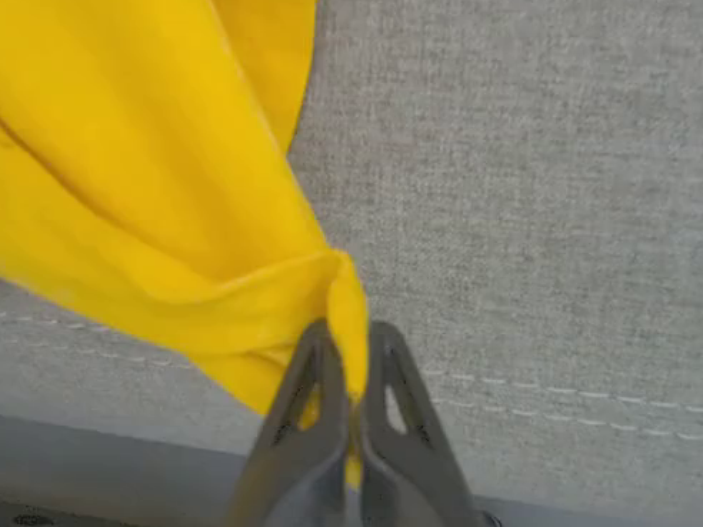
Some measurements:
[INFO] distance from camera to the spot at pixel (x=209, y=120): 0.121 m
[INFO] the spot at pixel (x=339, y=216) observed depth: 0.141 m
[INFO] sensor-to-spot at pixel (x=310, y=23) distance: 0.131 m
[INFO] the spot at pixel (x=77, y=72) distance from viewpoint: 0.126 m
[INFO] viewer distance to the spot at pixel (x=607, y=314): 0.136 m
